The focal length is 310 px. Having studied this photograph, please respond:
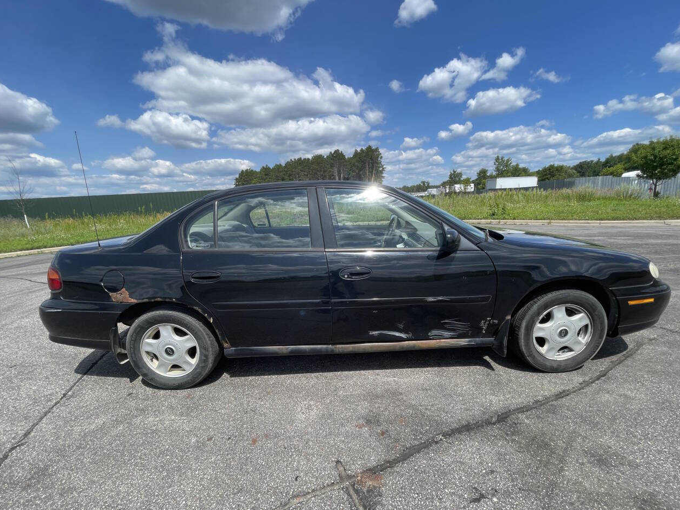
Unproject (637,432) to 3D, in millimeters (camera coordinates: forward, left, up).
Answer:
(1955, -1838, -1093)

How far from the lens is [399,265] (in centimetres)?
243

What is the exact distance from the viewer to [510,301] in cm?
253

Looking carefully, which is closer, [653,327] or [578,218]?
[653,327]

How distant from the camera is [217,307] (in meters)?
2.46

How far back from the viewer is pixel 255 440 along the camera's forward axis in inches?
79.2

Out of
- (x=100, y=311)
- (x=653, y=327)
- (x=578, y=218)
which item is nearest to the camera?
(x=100, y=311)

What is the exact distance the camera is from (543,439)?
6.32 feet

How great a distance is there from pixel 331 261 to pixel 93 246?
2.10 metres

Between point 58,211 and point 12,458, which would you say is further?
point 58,211

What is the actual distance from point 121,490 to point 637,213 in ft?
61.8

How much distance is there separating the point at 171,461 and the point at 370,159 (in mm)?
46019

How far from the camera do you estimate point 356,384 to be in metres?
2.57

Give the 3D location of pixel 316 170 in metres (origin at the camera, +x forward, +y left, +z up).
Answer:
(47.38, 3.55, 12.73)

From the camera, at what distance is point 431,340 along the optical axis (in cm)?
260

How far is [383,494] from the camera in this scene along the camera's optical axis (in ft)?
5.30

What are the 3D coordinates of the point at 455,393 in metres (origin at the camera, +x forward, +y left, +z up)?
(2.40, -0.88, -1.06)

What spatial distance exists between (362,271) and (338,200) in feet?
2.15

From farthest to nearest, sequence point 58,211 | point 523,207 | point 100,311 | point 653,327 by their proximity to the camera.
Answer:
point 58,211 → point 523,207 → point 653,327 → point 100,311

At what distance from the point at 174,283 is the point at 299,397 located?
1312mm

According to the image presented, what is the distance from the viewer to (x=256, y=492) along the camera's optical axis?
65.2 inches

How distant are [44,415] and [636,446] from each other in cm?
397

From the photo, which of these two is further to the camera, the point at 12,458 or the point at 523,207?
the point at 523,207
